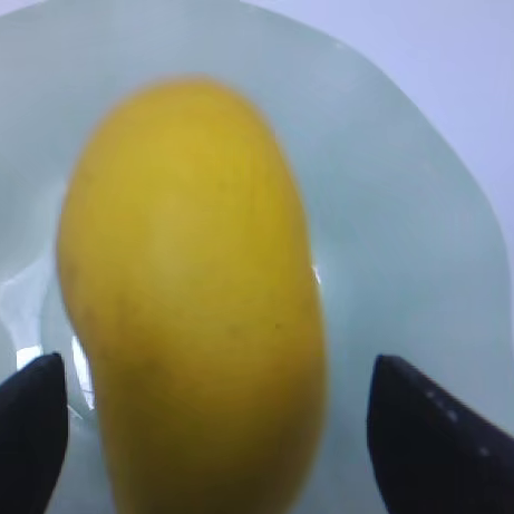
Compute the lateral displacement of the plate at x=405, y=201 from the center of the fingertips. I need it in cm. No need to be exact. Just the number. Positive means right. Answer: 6
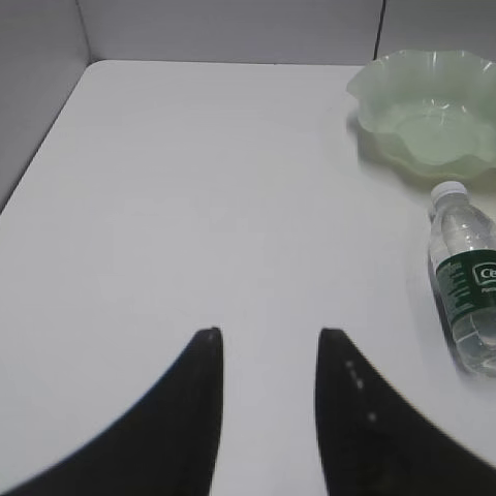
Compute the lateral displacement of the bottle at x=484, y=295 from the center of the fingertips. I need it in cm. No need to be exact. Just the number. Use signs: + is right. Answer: 16
